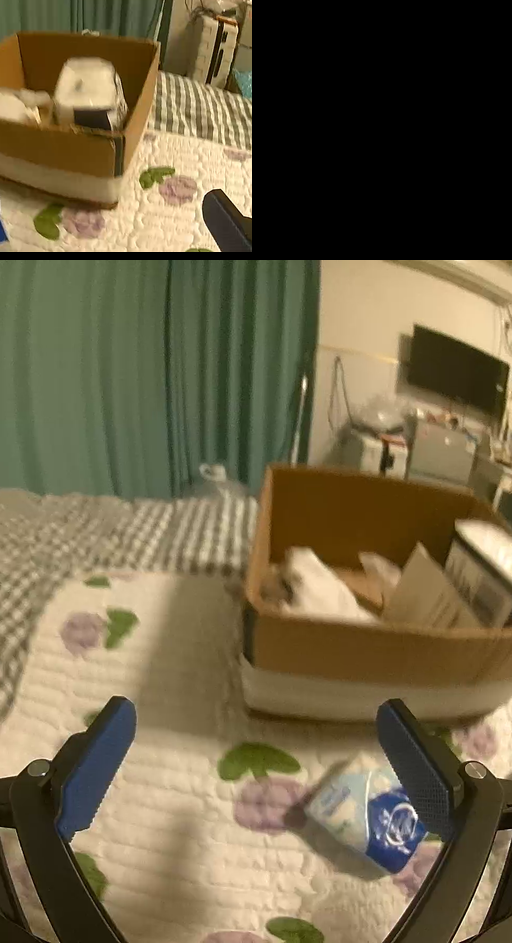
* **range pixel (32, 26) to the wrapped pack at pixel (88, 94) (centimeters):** 170.2
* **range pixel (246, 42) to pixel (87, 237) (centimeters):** 170.0
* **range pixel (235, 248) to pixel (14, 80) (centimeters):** 37.3
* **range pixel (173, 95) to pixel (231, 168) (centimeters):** 17.4
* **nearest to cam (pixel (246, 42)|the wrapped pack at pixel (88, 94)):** wrapped pack at pixel (88, 94)
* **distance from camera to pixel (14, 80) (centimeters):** 35.6
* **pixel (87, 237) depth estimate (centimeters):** 22.3
